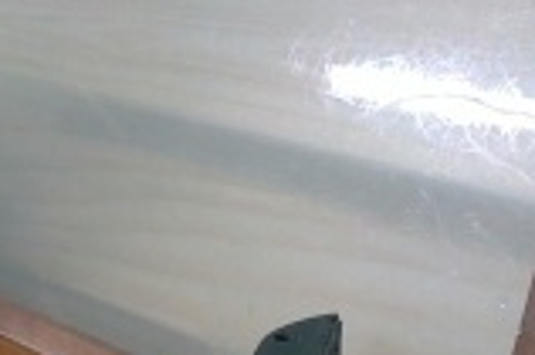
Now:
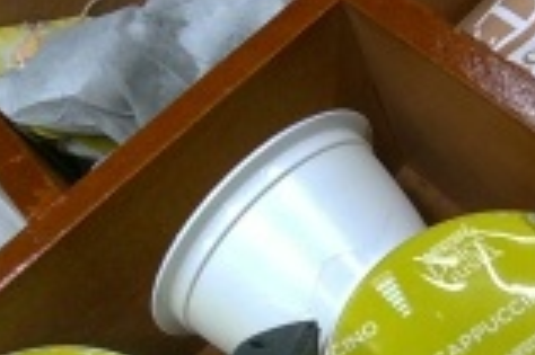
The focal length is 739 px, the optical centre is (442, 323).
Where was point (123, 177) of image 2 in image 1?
out of view
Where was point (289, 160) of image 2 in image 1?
out of view
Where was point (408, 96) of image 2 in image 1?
out of view
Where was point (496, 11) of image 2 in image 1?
out of view
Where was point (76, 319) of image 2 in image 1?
out of view
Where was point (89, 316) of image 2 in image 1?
out of view
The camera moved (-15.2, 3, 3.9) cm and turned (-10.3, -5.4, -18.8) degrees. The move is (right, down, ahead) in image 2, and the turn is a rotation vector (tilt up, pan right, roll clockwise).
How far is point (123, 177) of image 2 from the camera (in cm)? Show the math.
Same point in image 1: out of view, so can't triangulate
Depth by eye ≈ 12.0 cm
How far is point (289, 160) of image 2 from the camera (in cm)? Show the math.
Same point in image 1: out of view, so can't triangulate
Depth by eye ≈ 11.6 cm
